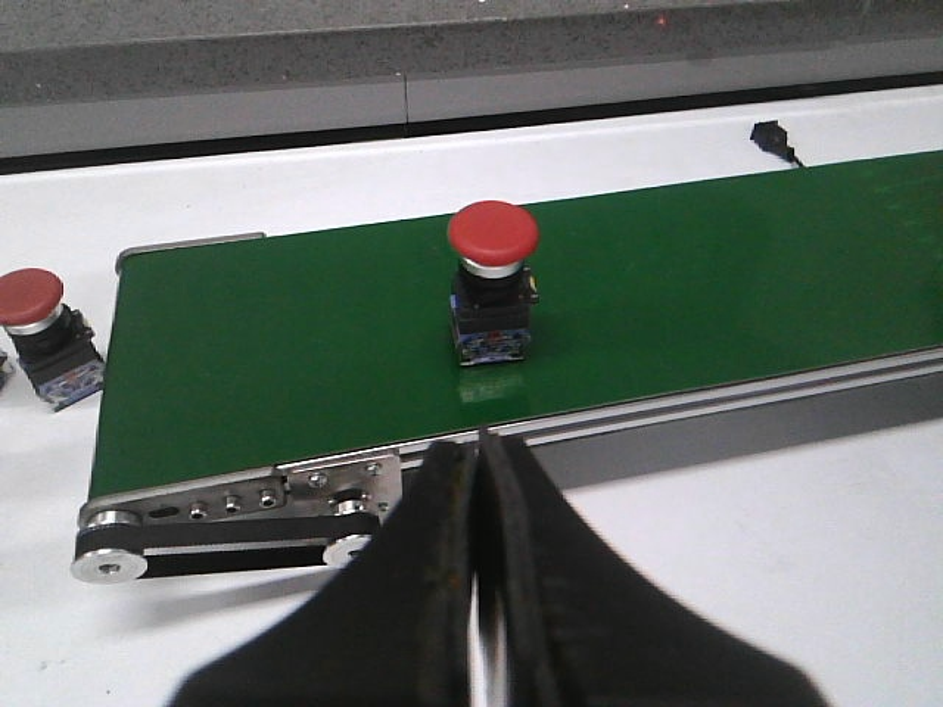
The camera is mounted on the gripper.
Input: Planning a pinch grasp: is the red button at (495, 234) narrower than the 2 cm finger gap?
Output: No
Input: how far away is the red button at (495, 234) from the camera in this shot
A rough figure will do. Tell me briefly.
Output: Roughly 29 cm.
